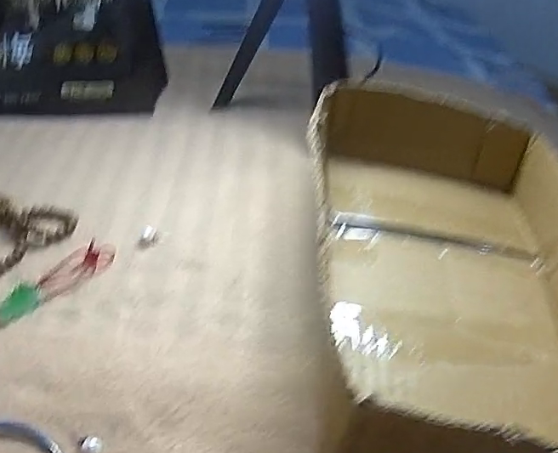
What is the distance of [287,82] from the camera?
0.511 m

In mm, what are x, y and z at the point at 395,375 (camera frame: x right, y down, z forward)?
(61, 70, 252)

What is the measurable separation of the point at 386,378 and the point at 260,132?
24.5cm

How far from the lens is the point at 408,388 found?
246 millimetres

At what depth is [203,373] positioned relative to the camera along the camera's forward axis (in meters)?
0.245

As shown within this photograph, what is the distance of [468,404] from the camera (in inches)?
9.58

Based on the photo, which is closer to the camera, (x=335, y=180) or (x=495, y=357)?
(x=495, y=357)

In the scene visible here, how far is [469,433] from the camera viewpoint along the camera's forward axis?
0.548 ft

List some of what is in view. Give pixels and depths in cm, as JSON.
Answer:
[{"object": "small silver bead", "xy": [89, 449], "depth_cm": 20.3}, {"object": "open cardboard box", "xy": [466, 291], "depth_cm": 30.7}]

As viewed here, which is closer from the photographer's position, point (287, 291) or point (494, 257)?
point (287, 291)

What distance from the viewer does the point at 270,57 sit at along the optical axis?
55.7cm

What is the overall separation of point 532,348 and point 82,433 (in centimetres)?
25.3

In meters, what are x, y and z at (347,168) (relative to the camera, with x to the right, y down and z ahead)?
(0.052, -0.044, 0.388)

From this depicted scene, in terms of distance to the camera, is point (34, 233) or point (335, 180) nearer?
point (34, 233)

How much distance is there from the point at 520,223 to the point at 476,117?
82mm

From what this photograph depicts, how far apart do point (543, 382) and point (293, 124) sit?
0.930 ft

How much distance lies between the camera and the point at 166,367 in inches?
9.66

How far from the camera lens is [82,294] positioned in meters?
0.277
